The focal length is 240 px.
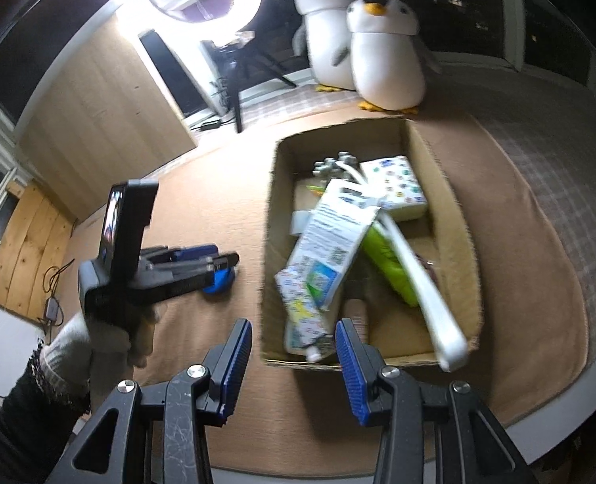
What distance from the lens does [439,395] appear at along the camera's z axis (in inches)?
2.34

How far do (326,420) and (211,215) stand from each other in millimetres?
311

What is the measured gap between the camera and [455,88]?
36.0 cm

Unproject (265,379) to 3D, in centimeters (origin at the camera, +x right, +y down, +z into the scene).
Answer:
(-3.2, 13.7, 21.6)

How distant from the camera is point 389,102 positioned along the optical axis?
1.087 feet

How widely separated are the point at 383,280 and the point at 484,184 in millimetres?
196

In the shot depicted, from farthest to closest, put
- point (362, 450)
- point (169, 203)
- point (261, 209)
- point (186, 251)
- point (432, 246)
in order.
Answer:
point (169, 203) → point (261, 209) → point (186, 251) → point (432, 246) → point (362, 450)

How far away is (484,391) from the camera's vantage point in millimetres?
144

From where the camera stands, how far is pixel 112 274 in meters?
0.149

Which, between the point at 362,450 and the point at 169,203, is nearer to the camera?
the point at 362,450

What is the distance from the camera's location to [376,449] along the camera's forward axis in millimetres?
152

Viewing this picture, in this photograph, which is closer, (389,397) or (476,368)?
(389,397)

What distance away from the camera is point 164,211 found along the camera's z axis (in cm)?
41.2

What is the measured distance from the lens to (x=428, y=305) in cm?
13.7

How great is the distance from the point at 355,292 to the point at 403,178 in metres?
0.130

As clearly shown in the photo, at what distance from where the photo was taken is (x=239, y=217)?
13.10 inches

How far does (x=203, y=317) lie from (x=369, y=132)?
30.4 centimetres

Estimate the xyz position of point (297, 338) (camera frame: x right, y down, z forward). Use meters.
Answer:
(0.000, 0.081, 0.196)

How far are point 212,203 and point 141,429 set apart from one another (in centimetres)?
35.3

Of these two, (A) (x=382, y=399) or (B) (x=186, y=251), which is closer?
(A) (x=382, y=399)

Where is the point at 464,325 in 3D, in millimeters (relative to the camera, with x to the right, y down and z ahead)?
(133, 63, 154)

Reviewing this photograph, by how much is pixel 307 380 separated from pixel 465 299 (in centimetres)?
15.9

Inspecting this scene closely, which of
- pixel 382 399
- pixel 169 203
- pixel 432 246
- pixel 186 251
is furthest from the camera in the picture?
pixel 169 203
